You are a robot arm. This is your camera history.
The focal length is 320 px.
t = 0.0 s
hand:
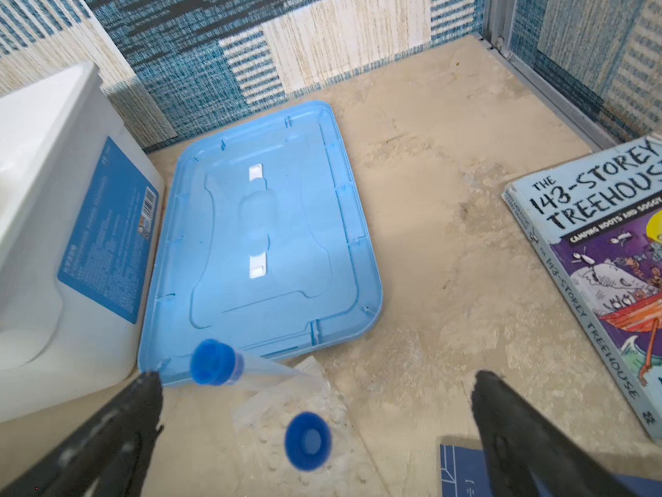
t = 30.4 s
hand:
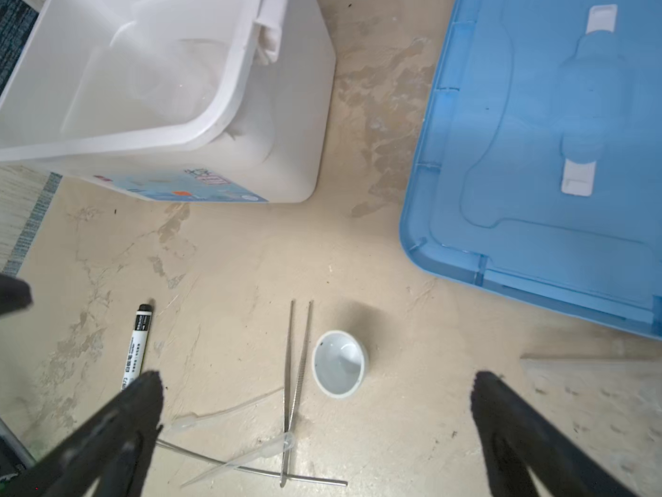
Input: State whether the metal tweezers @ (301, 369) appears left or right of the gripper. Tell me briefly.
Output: The metal tweezers @ (301, 369) is positioned to the gripper's left.
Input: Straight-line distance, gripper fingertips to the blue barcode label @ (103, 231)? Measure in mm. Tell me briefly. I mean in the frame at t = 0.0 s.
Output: The gap from the gripper tips to the blue barcode label @ (103, 231) is around 317 mm.
